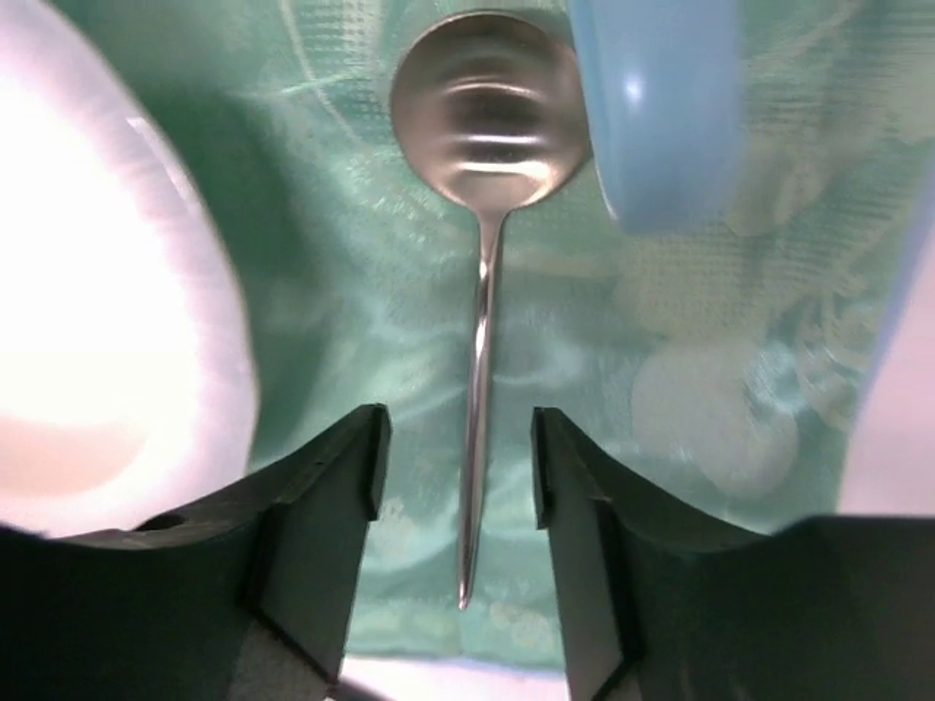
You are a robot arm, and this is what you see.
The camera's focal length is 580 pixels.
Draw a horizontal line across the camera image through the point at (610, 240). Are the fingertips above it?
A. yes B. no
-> B
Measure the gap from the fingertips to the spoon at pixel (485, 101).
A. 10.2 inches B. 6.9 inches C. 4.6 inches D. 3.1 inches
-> D
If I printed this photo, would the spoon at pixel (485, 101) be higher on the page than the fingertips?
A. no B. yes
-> B
